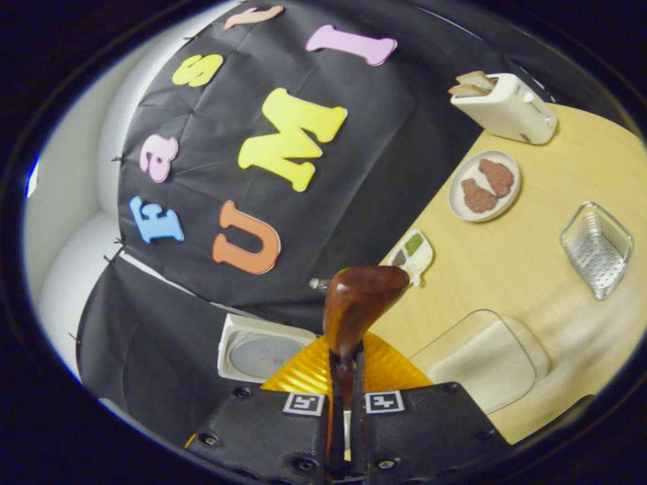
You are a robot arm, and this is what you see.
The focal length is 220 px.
Q: What's the spatial distance between the rice tray at pixel [480, 361] and the spoon at pixel [358, 306], in cm? Tell me briefly.
A: They're about 33.9cm apart.
Q: For this image, determine the depth of the rice tray at pixel [480, 361]. [cm] Tell me briefly.
A: I'd say 23.0cm.
Q: I want to know how far the cooker lid at pixel [261, 353] is from the camera. [cm] Tell me briefly.
A: That's 40.4cm.
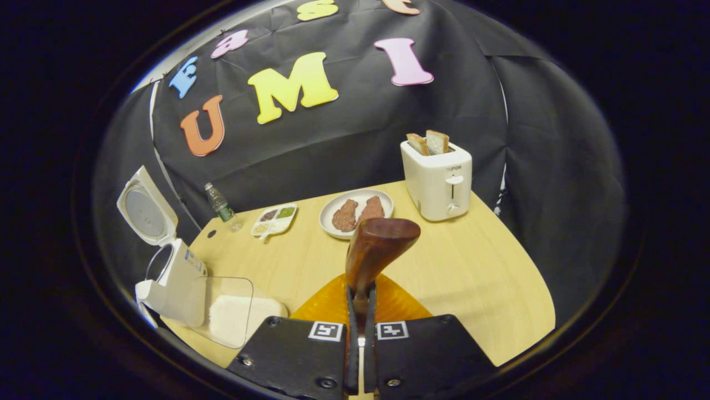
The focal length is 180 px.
Q: What's the spatial distance between the brown wooden spoon at pixel [377, 244] and the rice container at pixel [233, 314], in cm? Tell me briefly.
A: They're about 40.3cm apart.
Q: For this image, determine the depth of the rice container at pixel [233, 314]. [cm] Tell me briefly.
A: I'd say 23.6cm.
Q: I want to know how far the brown wooden spoon at pixel [377, 244] is from the camera. [cm] Tell me briefly.
A: That's 8.0cm.
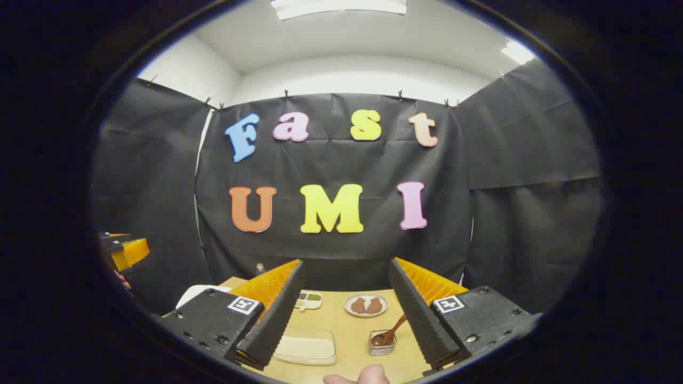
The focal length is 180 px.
Q: What's the spatial distance between pixel [358, 145] and the divided dish at pixel [308, 301], in cm? Tell me briefly.
A: They're about 103.7cm apart.
Q: For this image, determine the depth of pixel [364, 96]. [cm] Tell me briefly.
A: I'd say 107.8cm.
Q: I want to know how far the divided dish at pixel [308, 301] is from the camera. [cm] Tell me briefly.
A: That's 67.3cm.
